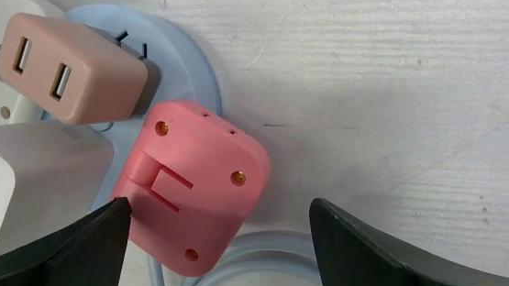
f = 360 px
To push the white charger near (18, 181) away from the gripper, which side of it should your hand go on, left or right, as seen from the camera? right
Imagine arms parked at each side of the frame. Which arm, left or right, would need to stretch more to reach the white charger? right
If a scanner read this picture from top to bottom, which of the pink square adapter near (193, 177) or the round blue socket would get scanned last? the pink square adapter
